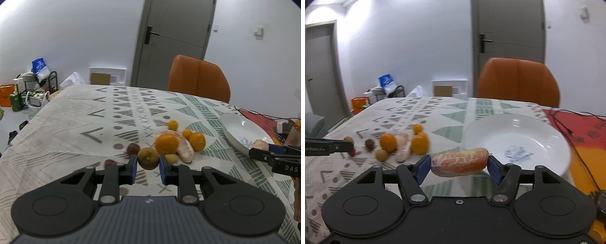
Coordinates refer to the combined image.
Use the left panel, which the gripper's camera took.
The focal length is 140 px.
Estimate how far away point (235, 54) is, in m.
1.046
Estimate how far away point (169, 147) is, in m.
0.236
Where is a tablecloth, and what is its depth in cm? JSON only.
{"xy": [71, 120], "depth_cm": 28.3}
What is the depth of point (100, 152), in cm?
22.8
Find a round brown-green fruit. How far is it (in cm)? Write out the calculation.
Location: (148, 158)
Opposite edges: (148, 147), (148, 170)
Apparent size = 170 - 147 = 23 px
Physical size ≈ 2.4 cm
Distance from the camera = focal length * physical size / apparent size = 140 * 2.4 / 23 = 14.6 cm
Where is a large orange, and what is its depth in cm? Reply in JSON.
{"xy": [166, 143], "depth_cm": 23.6}
